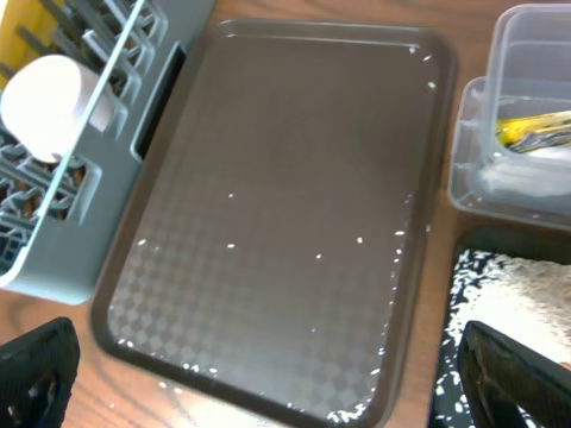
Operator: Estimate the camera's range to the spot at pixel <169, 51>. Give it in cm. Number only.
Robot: 44.0
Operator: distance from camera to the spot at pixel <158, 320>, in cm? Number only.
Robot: 37.5
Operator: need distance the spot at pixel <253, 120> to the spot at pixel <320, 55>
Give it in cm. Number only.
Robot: 10.8
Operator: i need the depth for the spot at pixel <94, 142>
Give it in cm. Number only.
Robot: 36.2
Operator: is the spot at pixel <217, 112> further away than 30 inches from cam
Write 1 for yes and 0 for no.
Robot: 0
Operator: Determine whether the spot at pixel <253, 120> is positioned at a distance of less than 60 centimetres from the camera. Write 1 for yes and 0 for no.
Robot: 1
